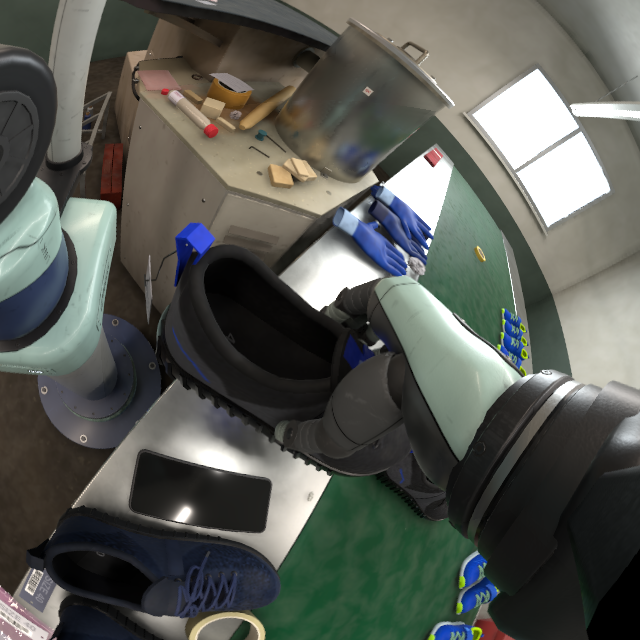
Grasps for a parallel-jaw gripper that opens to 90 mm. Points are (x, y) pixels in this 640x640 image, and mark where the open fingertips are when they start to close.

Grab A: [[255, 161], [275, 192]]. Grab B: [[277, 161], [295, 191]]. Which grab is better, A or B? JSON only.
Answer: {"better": "B", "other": "slips"}

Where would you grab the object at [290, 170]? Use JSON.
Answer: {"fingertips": [[278, 161], [295, 190]]}

